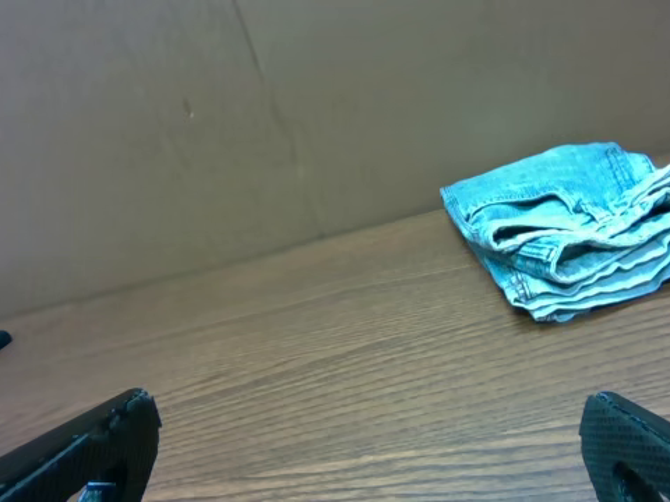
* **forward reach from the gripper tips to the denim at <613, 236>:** 26.9 centimeters.
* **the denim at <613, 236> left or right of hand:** Right.
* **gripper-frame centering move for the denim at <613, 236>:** Right: 19.8 centimeters and down: 7.2 centimeters.
